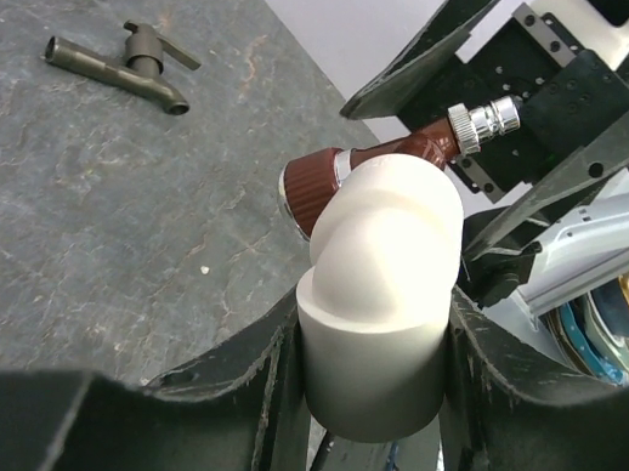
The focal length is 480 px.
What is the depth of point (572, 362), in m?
0.84
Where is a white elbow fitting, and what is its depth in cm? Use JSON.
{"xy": [373, 294], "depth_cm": 9.4}
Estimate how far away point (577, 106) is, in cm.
24.9
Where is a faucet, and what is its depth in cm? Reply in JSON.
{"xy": [141, 69], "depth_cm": 38.6}
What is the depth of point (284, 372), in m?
0.09
